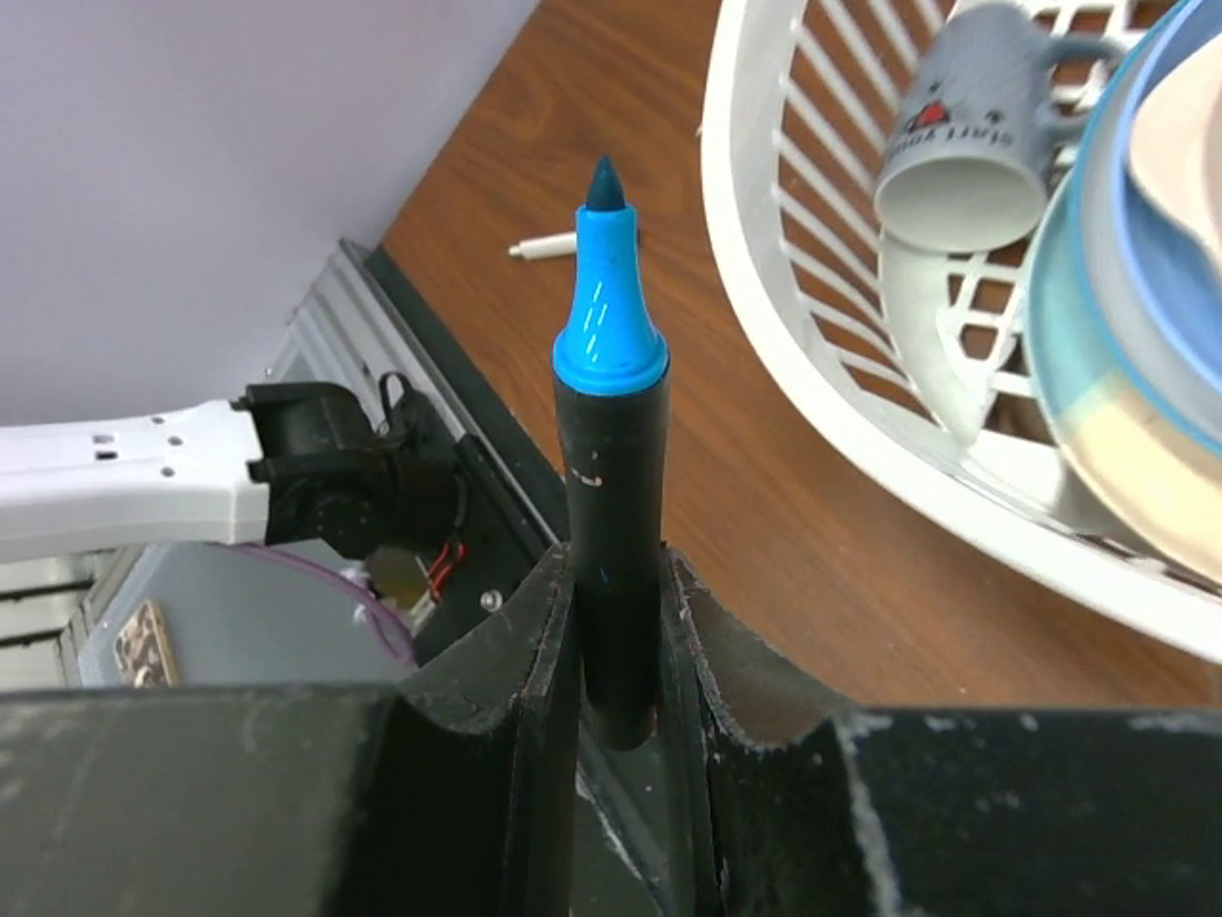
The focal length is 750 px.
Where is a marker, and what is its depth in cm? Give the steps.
Location: (608, 354)
Edges: (564, 453), (663, 453)
Apparent size = 663 - 564 = 99 px
Real size ≈ 1.4 cm
Depth = focal length · real size / apparent size = 750 · 1.4 / 99 = 10.6 cm
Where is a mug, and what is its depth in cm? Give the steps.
Location: (978, 134)
Edges: (910, 92), (1051, 163)
Apparent size = √((1051 - 910)² + (163 - 92)²) = 158 px
Real size ≈ 6.5 cm
Depth = focal length · real size / apparent size = 750 · 6.5 / 158 = 30.9 cm
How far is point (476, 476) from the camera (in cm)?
50.3
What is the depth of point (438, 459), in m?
0.510
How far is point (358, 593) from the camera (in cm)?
51.8
